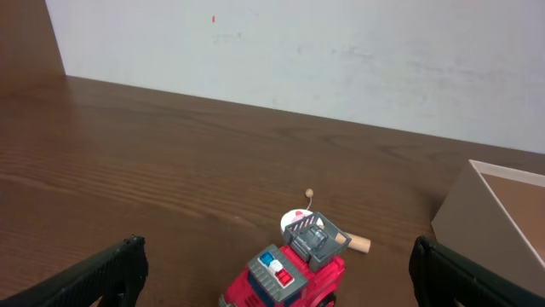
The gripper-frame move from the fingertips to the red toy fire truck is 0.012 meters to the right, 0.092 meters down and 0.067 meters forward.
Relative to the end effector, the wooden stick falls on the right.
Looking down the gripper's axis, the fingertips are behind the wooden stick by 0.159 meters.
